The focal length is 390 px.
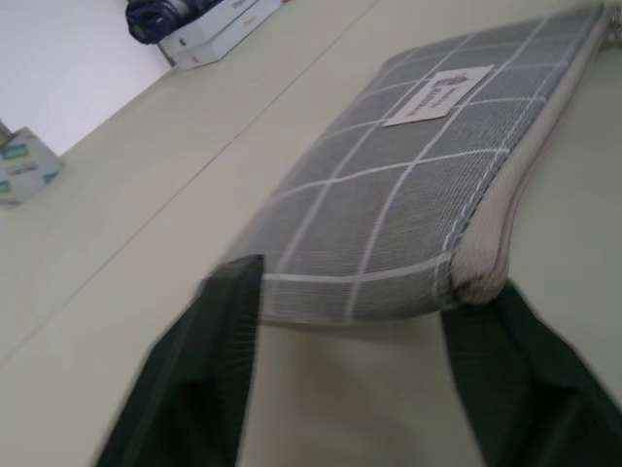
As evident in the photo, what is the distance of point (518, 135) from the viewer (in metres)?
0.11

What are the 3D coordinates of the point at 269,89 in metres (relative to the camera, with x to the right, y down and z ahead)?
(-0.036, -0.129, 0.338)

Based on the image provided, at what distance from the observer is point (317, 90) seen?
290 mm

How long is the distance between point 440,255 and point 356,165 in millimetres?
79

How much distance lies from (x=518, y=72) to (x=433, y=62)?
65 millimetres

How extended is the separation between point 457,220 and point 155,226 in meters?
0.22

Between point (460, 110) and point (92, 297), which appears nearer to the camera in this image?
point (460, 110)

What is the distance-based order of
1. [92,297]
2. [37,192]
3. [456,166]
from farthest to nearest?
[37,192]
[92,297]
[456,166]

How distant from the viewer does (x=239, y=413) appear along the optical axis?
0.07 metres

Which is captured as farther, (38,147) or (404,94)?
(38,147)

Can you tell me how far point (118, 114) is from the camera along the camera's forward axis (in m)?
0.55

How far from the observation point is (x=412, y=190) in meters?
0.11

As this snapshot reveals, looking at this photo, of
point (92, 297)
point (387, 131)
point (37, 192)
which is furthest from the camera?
point (37, 192)

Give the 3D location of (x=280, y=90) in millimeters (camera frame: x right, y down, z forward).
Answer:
(-26, -124, 326)

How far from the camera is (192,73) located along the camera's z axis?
1.711 ft

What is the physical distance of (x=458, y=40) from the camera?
21.9cm

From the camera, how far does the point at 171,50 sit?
0.52 m

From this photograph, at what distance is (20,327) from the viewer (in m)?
0.24

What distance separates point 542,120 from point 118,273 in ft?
0.77

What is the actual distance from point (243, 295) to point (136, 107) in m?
0.53

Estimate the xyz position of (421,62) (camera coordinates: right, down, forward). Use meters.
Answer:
(0.062, -0.098, 0.215)

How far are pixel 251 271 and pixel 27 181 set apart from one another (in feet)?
1.56

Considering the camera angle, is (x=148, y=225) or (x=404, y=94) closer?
(x=404, y=94)
